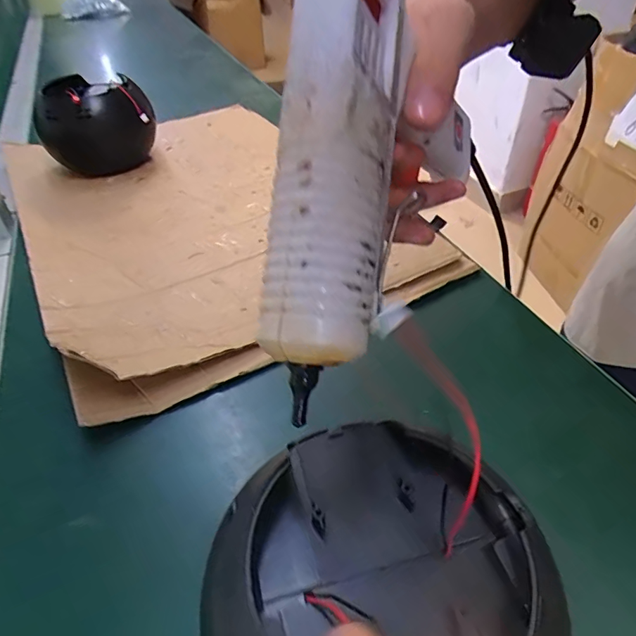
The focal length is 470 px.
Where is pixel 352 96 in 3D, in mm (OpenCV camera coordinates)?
(11, -72, 152)

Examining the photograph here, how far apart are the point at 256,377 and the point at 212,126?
0.47 metres

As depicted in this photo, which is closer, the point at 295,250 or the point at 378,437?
the point at 295,250

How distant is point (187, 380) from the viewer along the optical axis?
0.33 meters

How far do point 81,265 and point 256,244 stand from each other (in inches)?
6.17

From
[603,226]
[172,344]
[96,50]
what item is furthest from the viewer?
[96,50]

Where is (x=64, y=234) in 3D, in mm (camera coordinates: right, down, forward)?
(-245, -80, 451)

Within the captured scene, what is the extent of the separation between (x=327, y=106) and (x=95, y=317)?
0.944ft

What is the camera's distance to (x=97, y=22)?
1.31 m

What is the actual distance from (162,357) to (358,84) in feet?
0.78

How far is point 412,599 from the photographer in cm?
16.5

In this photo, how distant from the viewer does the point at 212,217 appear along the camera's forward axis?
479 mm

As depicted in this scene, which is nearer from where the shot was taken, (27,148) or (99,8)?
(27,148)

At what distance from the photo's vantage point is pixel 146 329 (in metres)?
0.36

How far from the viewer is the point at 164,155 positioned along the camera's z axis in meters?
0.60

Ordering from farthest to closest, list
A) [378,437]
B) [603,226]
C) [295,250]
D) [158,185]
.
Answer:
[603,226] → [158,185] → [378,437] → [295,250]

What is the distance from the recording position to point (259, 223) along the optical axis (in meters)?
0.47

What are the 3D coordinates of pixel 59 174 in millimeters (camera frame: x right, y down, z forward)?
(-318, -176, 575)

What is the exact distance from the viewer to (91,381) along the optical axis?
0.32 metres

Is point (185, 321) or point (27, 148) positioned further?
point (27, 148)

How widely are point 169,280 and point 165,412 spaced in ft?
0.46

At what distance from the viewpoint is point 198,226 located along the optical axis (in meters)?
0.47

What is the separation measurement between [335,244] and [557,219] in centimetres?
141.1
